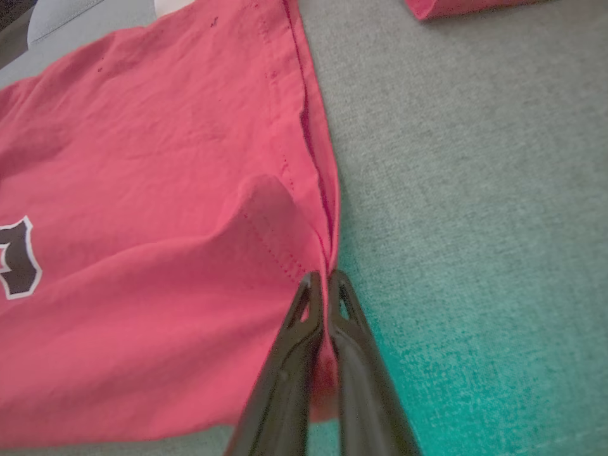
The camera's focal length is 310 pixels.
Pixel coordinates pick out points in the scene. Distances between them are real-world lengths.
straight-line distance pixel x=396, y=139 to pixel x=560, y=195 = 6 cm
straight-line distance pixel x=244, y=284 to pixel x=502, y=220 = 9 cm
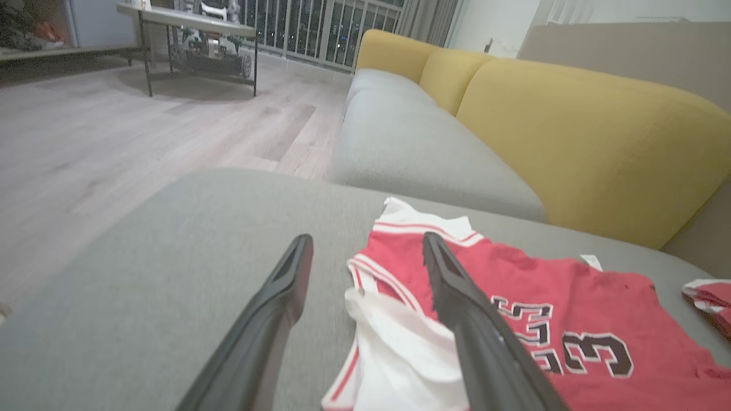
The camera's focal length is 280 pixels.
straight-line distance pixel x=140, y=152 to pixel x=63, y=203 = 36 cm
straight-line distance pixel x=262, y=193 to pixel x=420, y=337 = 29 cm
